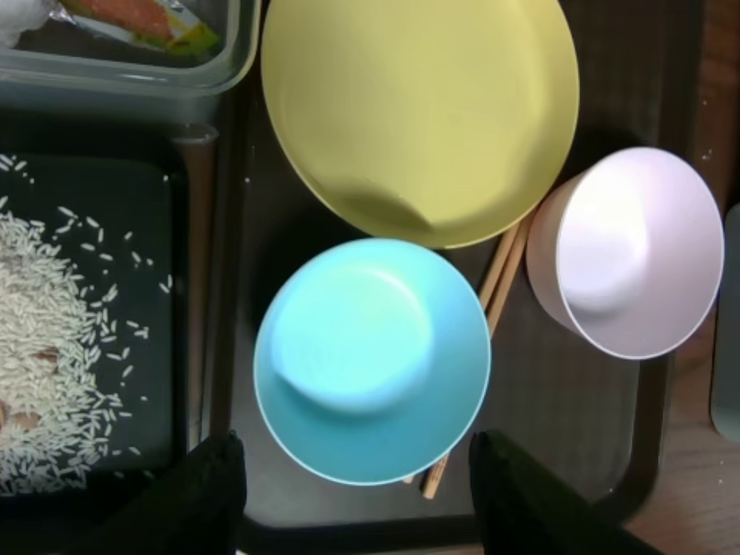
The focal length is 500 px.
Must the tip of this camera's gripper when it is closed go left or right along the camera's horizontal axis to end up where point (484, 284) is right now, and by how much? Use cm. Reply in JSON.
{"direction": "right", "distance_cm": 7.3}

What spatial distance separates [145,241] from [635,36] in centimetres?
33.4

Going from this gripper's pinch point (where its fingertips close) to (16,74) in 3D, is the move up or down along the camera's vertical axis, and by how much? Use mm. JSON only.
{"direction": "up", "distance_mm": 97}

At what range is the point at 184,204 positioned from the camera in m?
0.25

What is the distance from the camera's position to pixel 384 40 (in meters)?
0.28

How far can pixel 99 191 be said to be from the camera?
242 mm

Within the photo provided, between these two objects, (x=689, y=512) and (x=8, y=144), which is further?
(x=689, y=512)

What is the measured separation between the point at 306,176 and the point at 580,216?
180 millimetres

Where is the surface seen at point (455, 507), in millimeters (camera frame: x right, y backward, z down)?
(53, -311, 143)

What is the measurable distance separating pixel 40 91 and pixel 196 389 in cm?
15.2

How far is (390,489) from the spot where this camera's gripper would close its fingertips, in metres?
0.22

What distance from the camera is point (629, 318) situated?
12.74 inches

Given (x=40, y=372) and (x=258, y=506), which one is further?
(x=258, y=506)

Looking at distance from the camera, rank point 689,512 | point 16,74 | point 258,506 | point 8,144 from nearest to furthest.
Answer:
point 16,74
point 8,144
point 258,506
point 689,512

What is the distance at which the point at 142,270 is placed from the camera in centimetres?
25.0

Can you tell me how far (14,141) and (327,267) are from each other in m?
0.16

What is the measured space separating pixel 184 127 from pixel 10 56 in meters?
0.10

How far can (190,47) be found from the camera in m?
0.23

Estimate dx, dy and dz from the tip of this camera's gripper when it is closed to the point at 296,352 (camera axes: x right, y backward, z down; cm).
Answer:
(-3.6, -17.8, 0.7)

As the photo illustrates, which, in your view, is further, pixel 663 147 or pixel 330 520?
pixel 663 147

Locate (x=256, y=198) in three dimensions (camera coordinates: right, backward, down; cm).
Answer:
(-6.1, -26.6, -4.2)

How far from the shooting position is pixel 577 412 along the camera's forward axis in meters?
0.33

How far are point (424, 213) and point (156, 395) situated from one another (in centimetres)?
17.7

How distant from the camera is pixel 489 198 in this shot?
303 millimetres

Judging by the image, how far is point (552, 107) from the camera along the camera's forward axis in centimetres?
30.3

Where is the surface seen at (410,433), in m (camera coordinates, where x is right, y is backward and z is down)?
(0.022, -0.272, 0.085)

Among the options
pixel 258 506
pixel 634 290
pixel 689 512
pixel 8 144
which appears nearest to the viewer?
pixel 8 144
